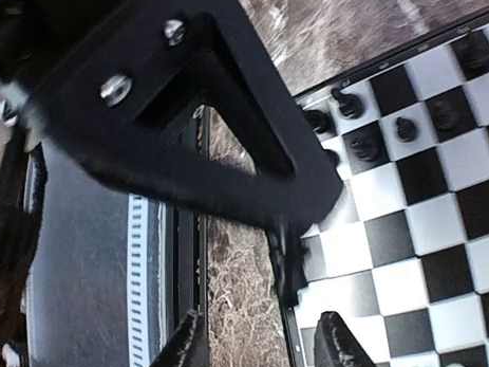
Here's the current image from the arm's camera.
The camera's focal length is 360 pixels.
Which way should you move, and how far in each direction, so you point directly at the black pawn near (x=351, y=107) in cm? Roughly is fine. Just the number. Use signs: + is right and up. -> [6, 1]
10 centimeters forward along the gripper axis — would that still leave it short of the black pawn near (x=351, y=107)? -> Yes
